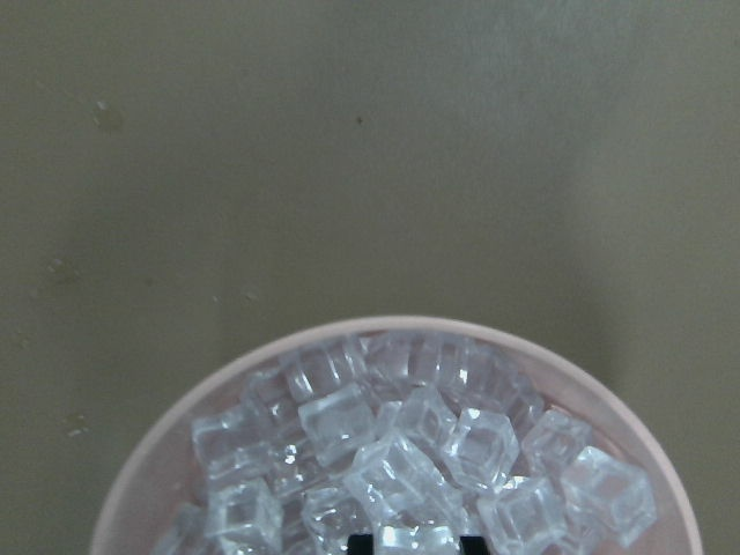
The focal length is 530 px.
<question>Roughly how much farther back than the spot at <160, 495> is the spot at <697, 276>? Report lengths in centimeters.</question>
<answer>5.9 centimeters</answer>
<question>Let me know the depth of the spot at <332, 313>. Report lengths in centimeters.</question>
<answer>25.8 centimeters</answer>
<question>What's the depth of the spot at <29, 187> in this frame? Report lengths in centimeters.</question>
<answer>24.6 centimeters</answer>
